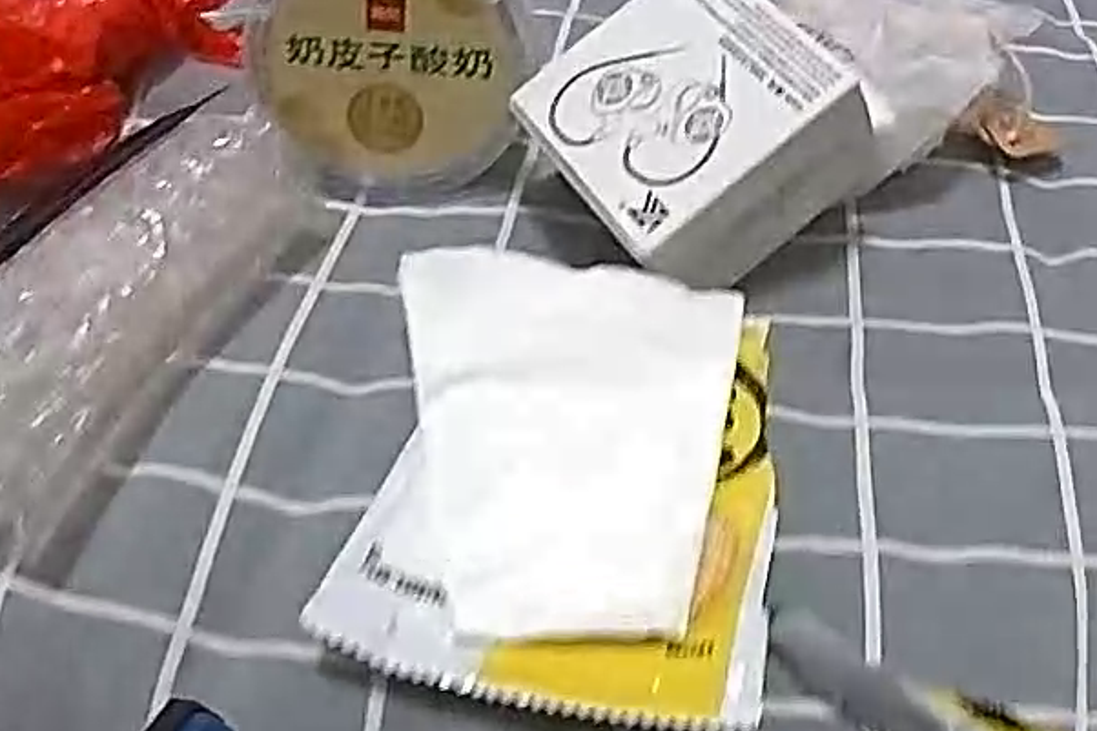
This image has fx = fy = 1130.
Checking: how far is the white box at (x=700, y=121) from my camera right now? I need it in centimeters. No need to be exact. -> Somewhere near 28 cm.
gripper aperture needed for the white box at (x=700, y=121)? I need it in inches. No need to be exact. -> I'd say 3 in.
